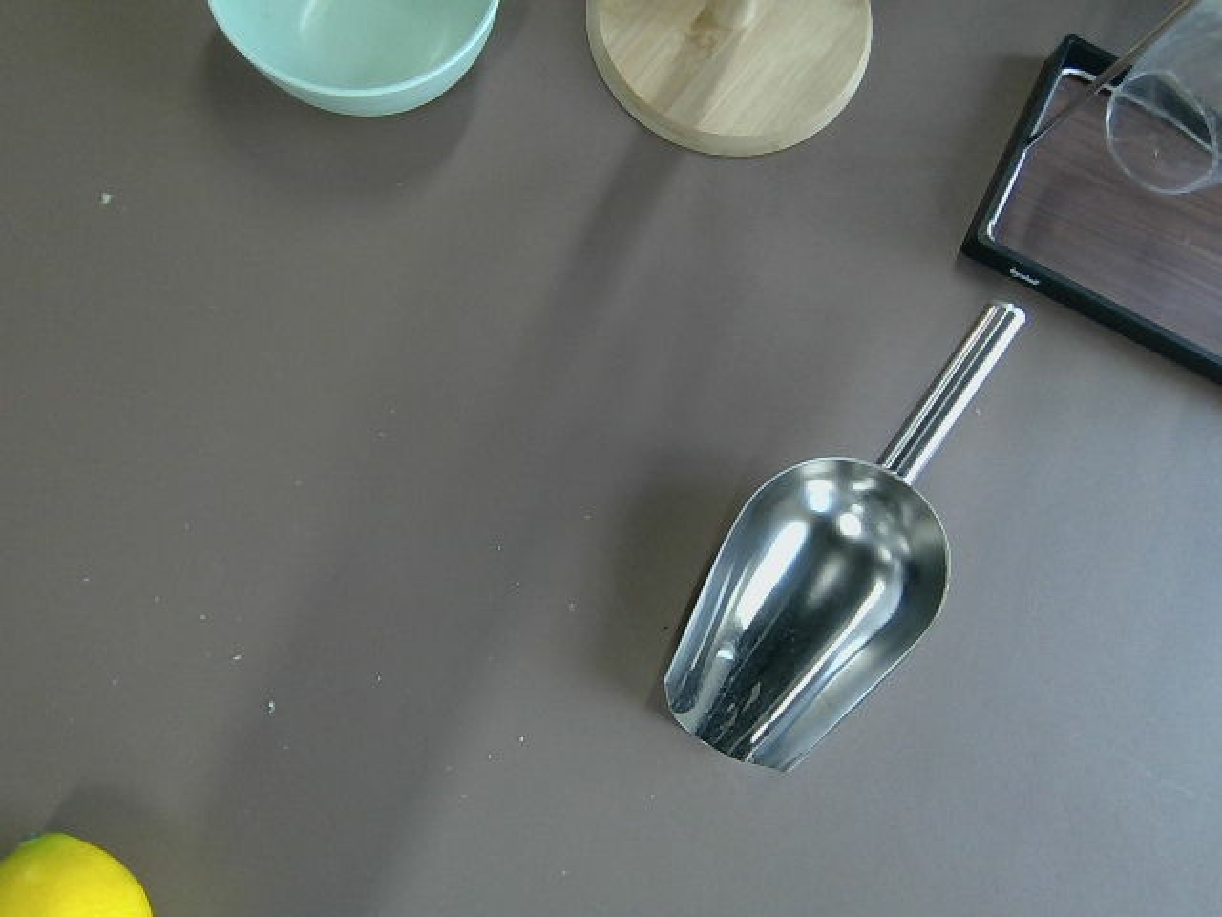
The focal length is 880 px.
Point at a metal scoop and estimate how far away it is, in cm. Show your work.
Pixel: (825, 583)
Endpoints: (770, 479), (947, 568)
Apparent size = √((947 - 770)² + (568 - 479)²) = 198 px
Actual size ≈ 8.6 cm
Distance from the camera = focal length · actual size / apparent size = 880 · 8.6 / 198 = 38.2 cm
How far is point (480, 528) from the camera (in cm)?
41.8
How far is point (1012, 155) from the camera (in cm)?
45.7
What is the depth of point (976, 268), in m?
0.46
